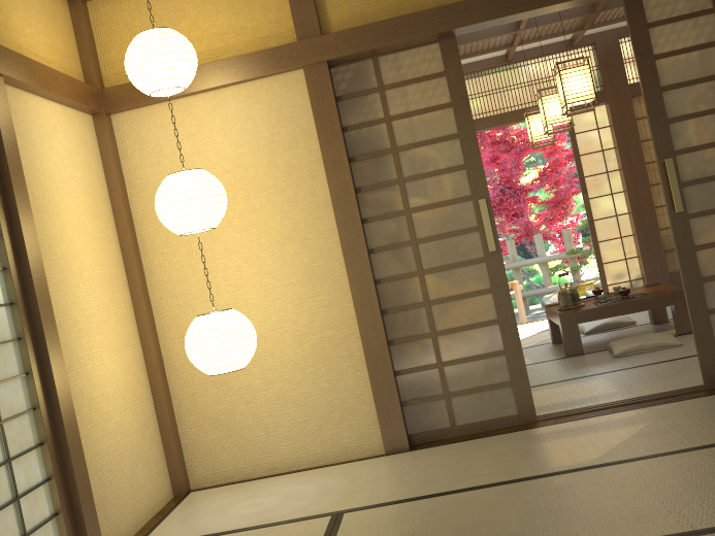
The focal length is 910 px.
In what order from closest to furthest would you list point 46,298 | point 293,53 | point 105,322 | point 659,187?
point 46,298 → point 105,322 → point 293,53 → point 659,187

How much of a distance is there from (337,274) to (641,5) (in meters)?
2.25

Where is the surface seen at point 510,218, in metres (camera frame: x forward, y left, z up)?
(14.44, -2.39, 0.78)

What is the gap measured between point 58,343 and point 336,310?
1693mm

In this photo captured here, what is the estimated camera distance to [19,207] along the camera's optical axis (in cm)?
389

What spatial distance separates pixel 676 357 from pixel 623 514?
3.19 metres

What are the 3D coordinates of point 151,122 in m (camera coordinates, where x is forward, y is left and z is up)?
(5.25, 1.19, 0.84)

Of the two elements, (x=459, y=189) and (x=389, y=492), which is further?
(x=459, y=189)

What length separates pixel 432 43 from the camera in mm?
5220

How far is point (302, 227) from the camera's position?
17.0 feet

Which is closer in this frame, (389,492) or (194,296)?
(389,492)

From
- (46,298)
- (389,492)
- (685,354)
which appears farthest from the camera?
(685,354)

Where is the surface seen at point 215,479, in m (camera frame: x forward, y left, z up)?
(5.28, 0.83, -1.23)

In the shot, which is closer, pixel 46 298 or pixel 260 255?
pixel 46 298

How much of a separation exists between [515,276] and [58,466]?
988 centimetres

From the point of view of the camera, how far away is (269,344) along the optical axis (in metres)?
5.22

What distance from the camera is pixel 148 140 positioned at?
17.2ft

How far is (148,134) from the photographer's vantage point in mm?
5252

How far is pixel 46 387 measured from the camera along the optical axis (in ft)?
12.7

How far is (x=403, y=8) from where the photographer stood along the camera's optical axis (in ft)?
16.7

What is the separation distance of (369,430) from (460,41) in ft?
15.8

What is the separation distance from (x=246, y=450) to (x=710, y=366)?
265cm

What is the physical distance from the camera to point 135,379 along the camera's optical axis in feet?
16.4
